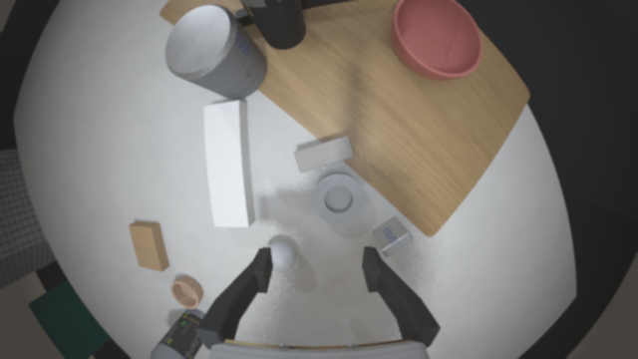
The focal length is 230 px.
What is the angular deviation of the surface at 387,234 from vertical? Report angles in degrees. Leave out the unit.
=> 0
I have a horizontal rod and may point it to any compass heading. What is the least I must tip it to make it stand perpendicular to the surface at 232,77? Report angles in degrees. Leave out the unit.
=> 0
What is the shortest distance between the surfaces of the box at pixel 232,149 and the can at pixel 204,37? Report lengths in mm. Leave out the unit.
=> 7
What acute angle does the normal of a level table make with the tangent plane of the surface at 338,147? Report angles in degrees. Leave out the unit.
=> 90
